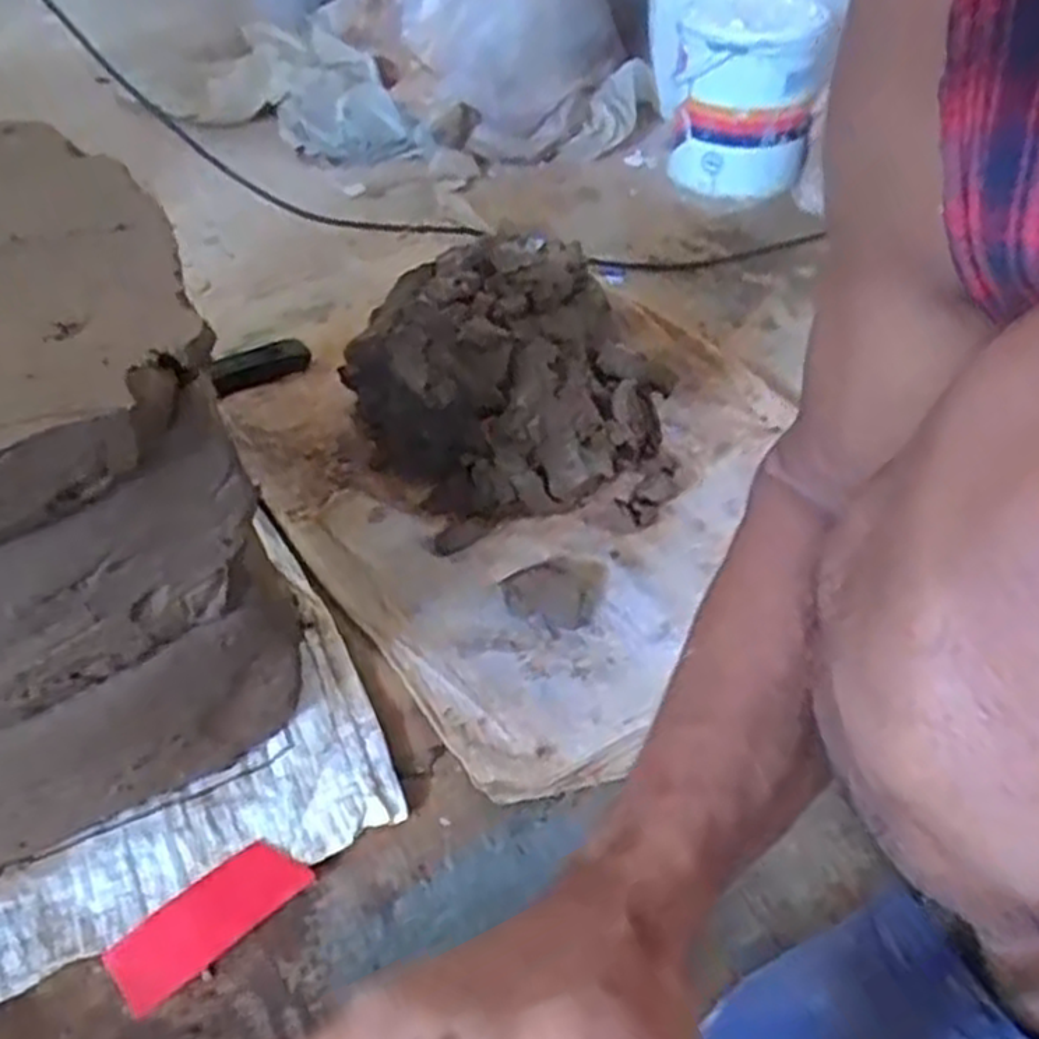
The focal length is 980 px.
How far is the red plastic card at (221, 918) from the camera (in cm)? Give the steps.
Edge pixels: (117, 988), (292, 858)
True span: about 12.2 cm
Span in pixels = sqrt((292 - 117)^2 + (988 - 858)^2) = 218 px
Distance from the camera = focal length * true span / span in pixels = 980 * 12.2 / 218 = 54.8 cm
